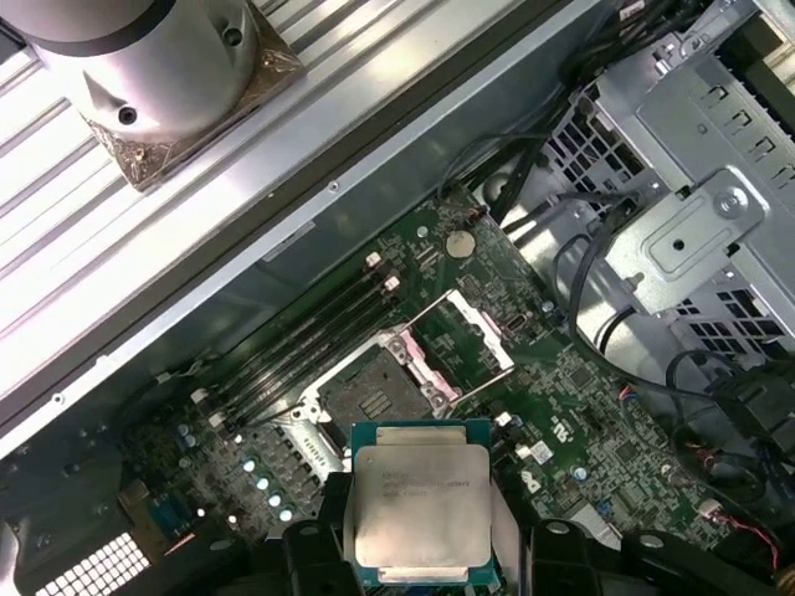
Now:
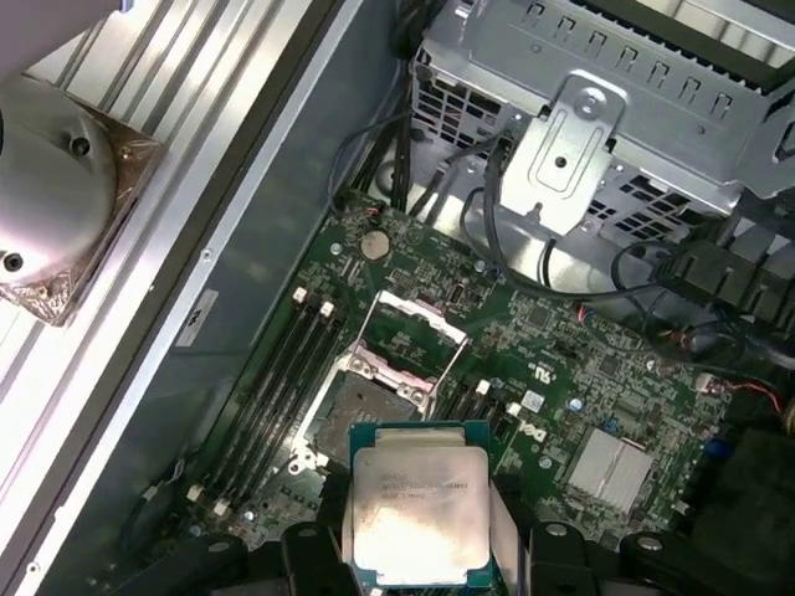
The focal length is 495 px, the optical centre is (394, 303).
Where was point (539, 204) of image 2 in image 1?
[641, 275]
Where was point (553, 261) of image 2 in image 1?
[616, 332]
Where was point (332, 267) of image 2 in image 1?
[411, 247]
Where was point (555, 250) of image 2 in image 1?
[623, 323]
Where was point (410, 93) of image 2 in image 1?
[556, 119]
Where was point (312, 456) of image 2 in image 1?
[317, 410]
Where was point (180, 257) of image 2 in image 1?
[310, 179]
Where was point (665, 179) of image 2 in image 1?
[769, 303]
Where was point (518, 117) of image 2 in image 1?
[655, 186]
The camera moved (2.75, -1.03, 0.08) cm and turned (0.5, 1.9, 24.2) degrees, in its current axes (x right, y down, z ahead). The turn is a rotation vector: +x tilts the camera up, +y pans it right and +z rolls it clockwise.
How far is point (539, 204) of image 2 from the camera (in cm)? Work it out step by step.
In image 1: (641, 275)
Lens distortion: small
Without the rotation = (641, 275) rotated by (-0.5, -1.9, -24.2) degrees = (589, 186)
Disparity in x = 589 - 539 = 50 px
Pixels from centre = 589 - 394 = 195 px
Depth = (focal length * move right - pixels from centre * move ahead) / disparity = (495 * 2.75 - 195 * 0.08) / 50 = (1361.25 - 15.6) / 50 = 1345.65 / 50 = 26.9 cm
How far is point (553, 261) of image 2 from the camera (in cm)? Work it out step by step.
In image 1: (616, 332)
Lens distortion: small
Without the rotation = (616, 332) rotated by (-0.5, -1.9, -24.2) degrees = (590, 247)
Disparity in x = 590 - 553 = 37 px
Pixels from centre = 590 - 394 = 196 px
Depth = (focal length * move right - pixels from centre * move ahead) / disparity = (495 * 2.75 - 196 * 0.08) / 37 = (1361.25 - 15.68) / 37 = 1345.57 / 37 = 36.4 cm
